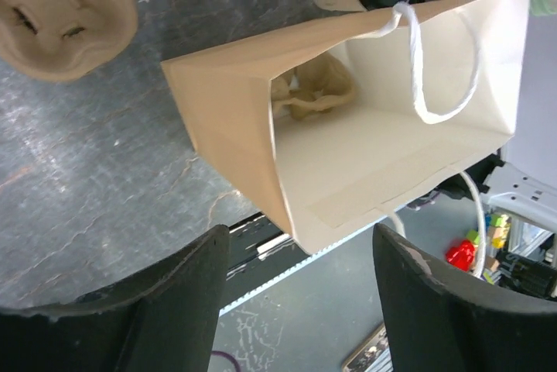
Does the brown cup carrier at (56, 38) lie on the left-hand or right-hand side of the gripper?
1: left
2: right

1

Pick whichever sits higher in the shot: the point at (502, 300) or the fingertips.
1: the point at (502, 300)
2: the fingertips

2

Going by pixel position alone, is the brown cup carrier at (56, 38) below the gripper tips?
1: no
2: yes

1

